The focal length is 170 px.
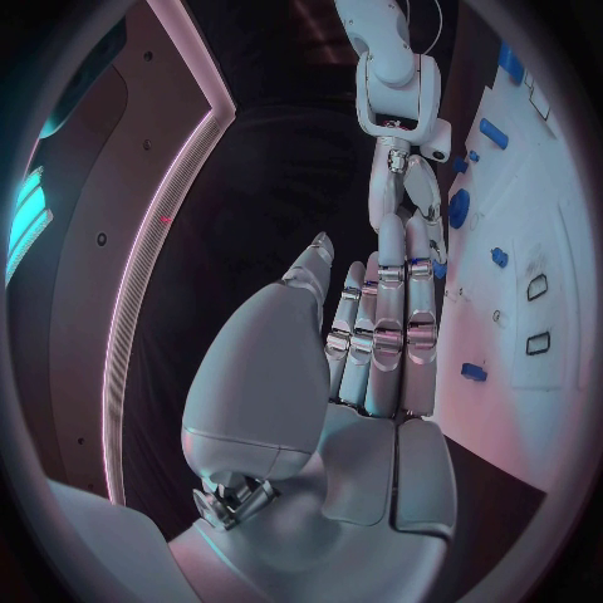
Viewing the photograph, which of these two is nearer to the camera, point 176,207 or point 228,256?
point 228,256

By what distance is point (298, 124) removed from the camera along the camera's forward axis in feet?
2.851

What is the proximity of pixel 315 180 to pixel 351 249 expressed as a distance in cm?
34.7

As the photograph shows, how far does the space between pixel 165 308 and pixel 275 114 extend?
132.0 cm

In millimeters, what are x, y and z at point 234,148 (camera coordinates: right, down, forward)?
(-513, -900, 992)

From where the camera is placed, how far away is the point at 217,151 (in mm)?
1052

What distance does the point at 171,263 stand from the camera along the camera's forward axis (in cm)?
90.6

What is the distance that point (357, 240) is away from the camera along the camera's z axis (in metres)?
0.646

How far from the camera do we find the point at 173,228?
38.79 inches

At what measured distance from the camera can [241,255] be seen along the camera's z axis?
764 millimetres

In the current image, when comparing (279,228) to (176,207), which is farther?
(176,207)

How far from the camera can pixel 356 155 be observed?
722 millimetres

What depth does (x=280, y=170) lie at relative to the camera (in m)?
0.816

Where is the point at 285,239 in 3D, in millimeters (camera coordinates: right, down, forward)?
(-82, -221, 722)

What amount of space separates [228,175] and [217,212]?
9.91 inches

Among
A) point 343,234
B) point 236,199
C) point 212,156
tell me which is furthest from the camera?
point 212,156

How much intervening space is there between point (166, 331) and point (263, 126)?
128.0 cm

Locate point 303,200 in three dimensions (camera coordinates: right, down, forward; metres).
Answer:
(-0.005, -0.381, 0.740)

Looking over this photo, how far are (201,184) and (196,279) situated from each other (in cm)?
64.7

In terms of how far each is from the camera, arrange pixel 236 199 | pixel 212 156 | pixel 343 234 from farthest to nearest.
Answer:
pixel 212 156 → pixel 236 199 → pixel 343 234

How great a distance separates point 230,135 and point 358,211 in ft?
4.016

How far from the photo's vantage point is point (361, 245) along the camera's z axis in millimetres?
638
